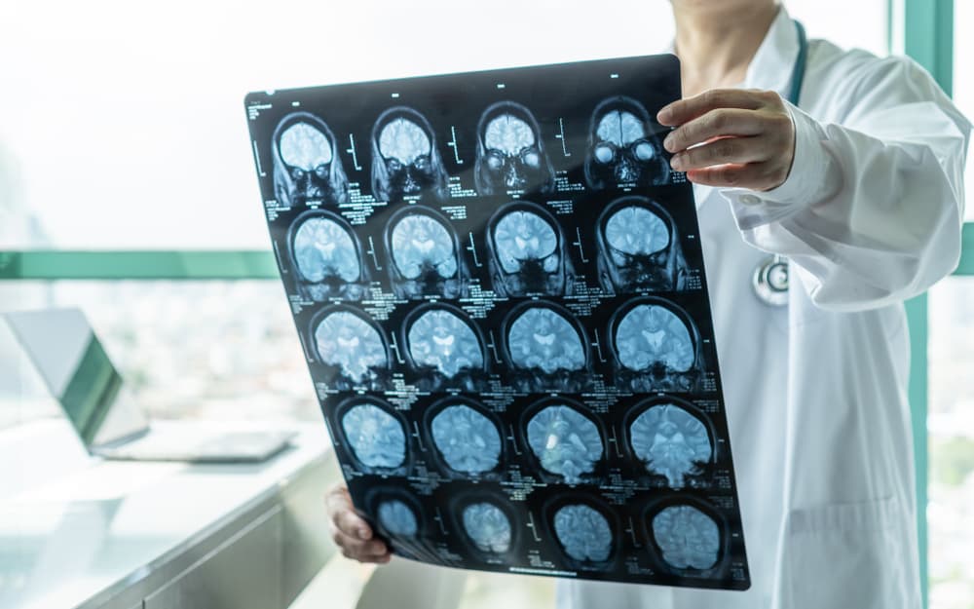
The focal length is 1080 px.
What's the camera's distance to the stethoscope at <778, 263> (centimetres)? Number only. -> 102.4
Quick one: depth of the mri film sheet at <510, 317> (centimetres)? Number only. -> 86.5
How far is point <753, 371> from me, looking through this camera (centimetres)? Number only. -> 104.8
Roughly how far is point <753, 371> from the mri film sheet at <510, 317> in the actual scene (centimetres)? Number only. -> 30.6
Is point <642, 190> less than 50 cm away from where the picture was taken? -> No.
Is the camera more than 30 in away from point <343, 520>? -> Yes.
